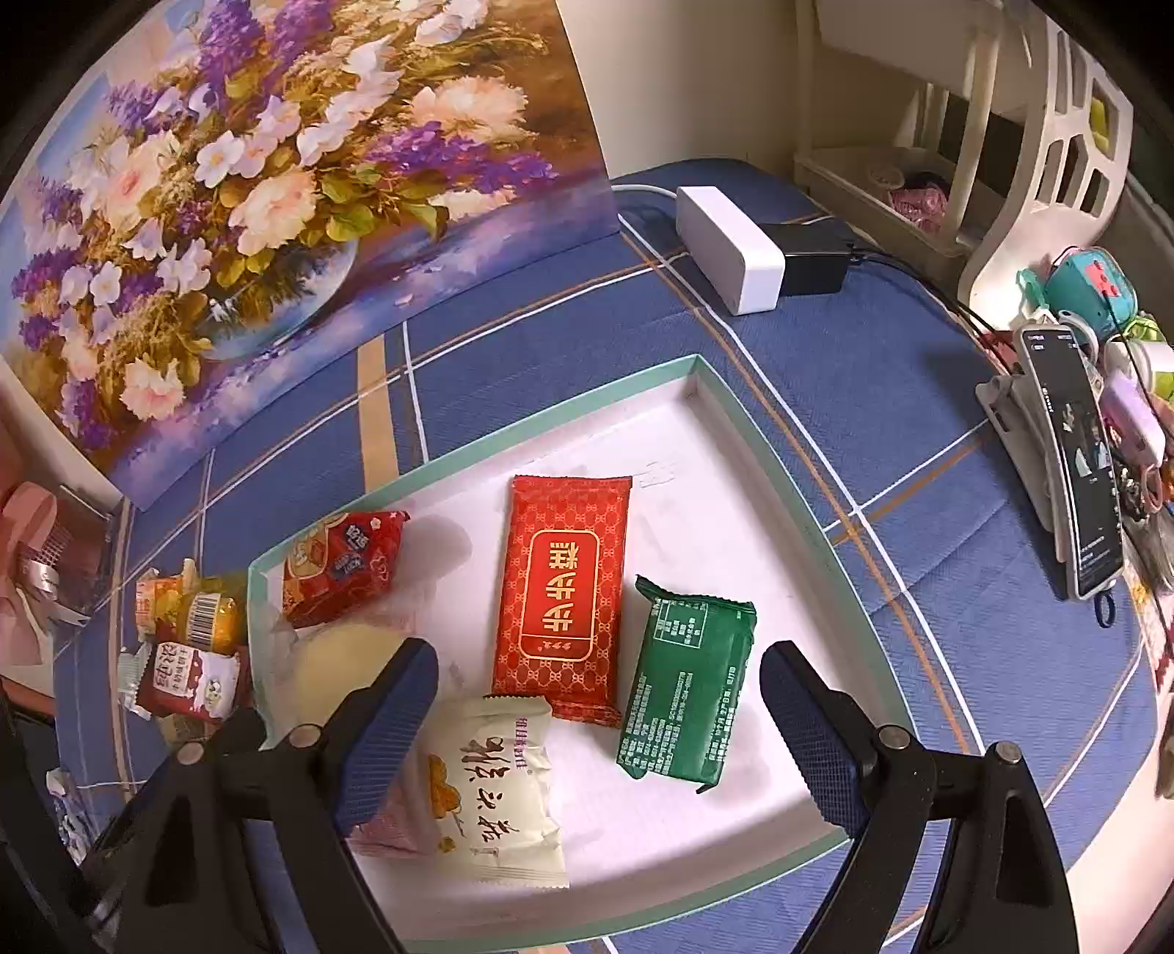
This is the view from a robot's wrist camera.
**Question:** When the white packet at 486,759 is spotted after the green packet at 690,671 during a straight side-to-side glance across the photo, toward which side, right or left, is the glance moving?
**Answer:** Left

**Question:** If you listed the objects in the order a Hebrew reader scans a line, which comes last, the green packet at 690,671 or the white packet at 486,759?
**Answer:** The white packet

